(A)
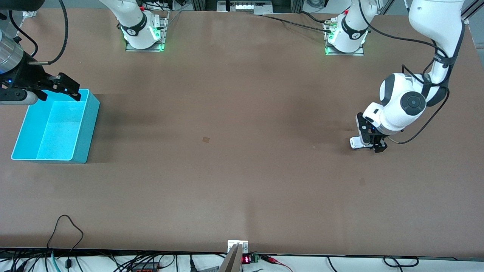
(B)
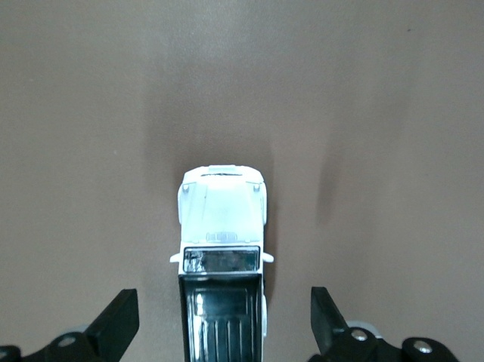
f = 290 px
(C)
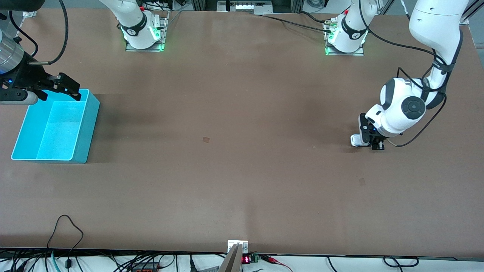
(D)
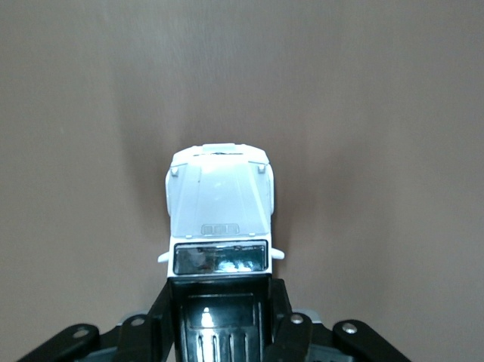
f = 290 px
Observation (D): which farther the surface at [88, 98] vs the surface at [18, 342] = The surface at [18, 342]
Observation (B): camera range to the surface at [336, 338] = 10.6 cm
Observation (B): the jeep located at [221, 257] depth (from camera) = 15.4 cm
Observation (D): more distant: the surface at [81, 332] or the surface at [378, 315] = The surface at [378, 315]
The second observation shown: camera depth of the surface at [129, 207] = 19.0 cm
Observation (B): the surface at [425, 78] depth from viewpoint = 17.2 cm
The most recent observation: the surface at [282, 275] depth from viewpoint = 16.9 cm
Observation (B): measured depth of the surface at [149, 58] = 17.1 cm
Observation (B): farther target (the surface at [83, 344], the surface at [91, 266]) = The surface at [91, 266]
